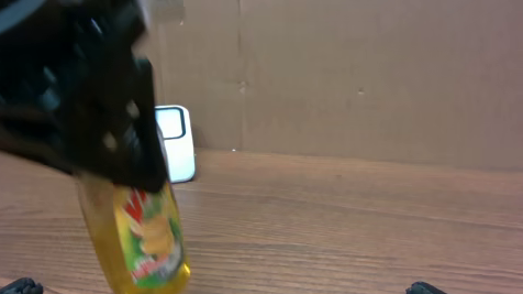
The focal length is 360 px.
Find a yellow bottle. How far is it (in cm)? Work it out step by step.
Pixel: (132, 218)
Edges: (94, 249), (180, 226)
Apparent size = sqrt((180 - 94)^2 + (249 - 226)^2) = 89 px
Actual size: about 5.7 cm
Distance = focal length * actual size / apparent size = 360 * 5.7 / 89 = 23.1 cm
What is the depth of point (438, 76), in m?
0.523
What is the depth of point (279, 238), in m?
0.416
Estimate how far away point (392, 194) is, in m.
0.499
